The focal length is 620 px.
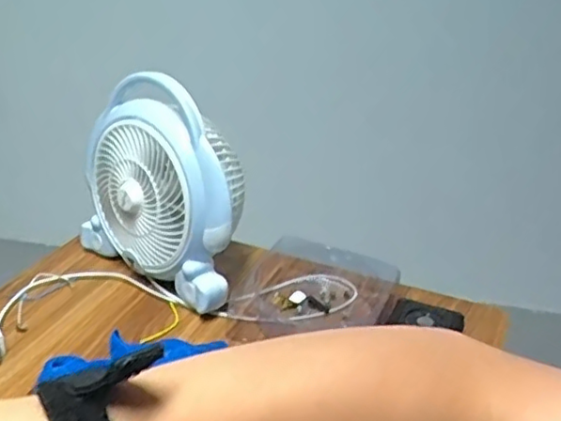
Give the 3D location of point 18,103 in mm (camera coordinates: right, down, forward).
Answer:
(-895, -365, 2068)

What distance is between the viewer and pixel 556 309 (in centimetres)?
183.4

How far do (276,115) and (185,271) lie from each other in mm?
636

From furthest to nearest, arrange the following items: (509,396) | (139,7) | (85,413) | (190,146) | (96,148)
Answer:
1. (139,7)
2. (96,148)
3. (190,146)
4. (509,396)
5. (85,413)

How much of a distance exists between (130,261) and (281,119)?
1.928ft

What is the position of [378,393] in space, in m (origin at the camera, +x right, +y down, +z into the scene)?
(0.041, 0.077, 0.262)

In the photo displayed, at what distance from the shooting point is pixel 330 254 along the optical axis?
2.727ft

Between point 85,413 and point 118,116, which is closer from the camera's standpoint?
point 85,413

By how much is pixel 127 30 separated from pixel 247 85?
1.375ft

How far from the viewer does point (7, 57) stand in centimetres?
199.7

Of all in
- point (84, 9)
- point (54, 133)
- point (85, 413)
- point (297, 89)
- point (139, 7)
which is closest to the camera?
point (85, 413)

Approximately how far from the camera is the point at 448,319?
2.412 ft

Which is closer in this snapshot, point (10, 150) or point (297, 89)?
point (297, 89)

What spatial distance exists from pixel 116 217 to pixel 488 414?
606mm

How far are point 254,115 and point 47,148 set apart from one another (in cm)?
104.9

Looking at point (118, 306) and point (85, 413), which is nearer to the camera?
point (85, 413)

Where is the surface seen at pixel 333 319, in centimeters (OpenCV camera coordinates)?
(6.3, 13.0, 74.1)

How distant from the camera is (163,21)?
1.45 meters

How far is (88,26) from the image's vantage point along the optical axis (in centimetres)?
170.0

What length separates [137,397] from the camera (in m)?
0.23

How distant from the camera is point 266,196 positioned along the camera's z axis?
140.5cm

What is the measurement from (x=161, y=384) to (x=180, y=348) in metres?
0.44

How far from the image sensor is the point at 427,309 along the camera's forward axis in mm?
739
